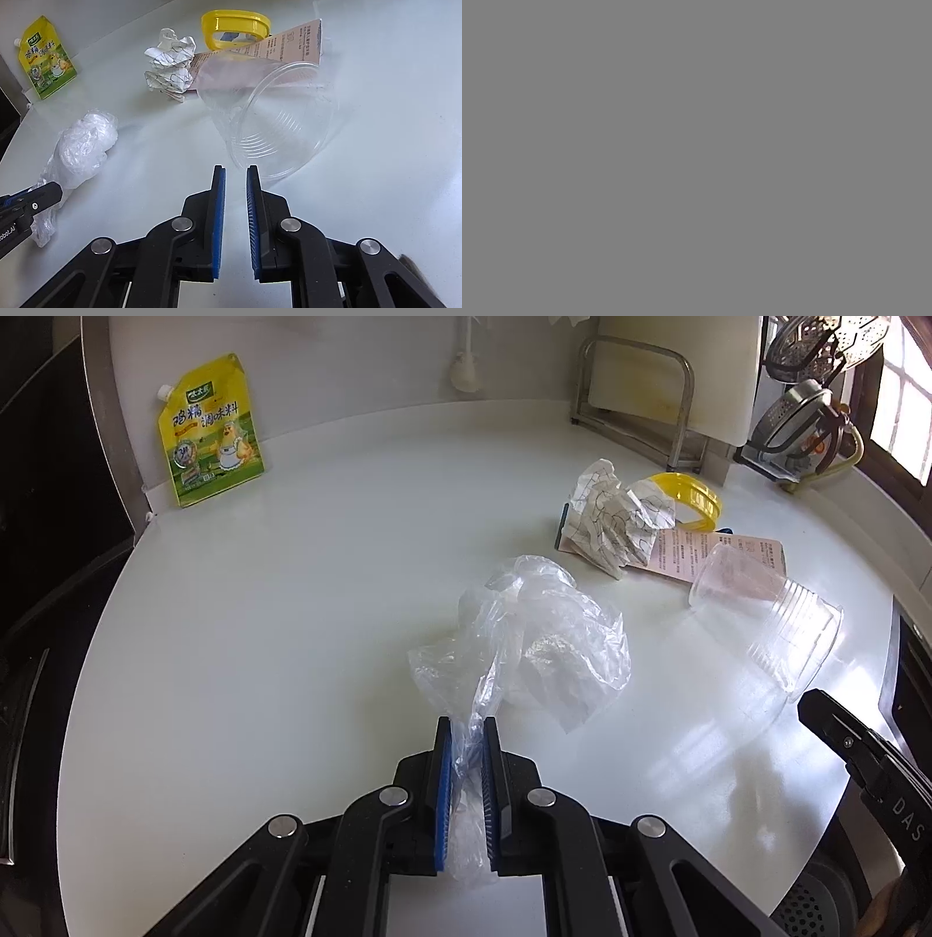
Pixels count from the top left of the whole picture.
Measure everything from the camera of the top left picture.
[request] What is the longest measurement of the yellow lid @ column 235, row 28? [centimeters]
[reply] Around 6.7 cm long.
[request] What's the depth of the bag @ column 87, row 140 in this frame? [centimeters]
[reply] Estimated at 18.0 cm.
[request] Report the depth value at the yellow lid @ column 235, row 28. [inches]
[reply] I'd estimate 9.1 in.
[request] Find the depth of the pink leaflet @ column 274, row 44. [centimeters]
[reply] Looks like 22.2 cm.
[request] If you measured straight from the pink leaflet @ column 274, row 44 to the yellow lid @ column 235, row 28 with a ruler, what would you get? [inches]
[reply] 1.6 in
